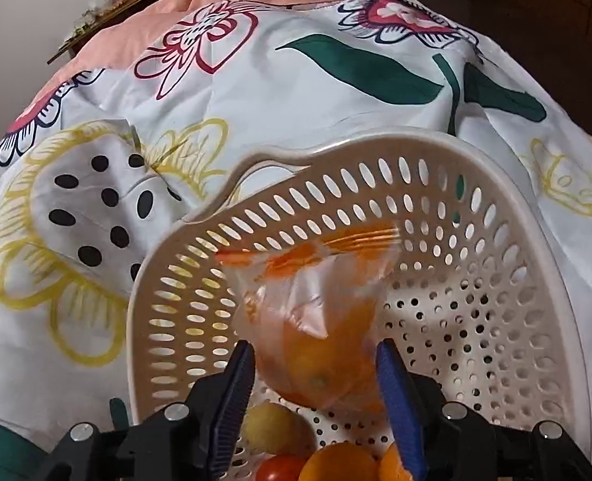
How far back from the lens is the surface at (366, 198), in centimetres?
12.1
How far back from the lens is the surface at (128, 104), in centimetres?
33.8
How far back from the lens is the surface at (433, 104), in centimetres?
18.8
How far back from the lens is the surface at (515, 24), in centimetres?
131.9
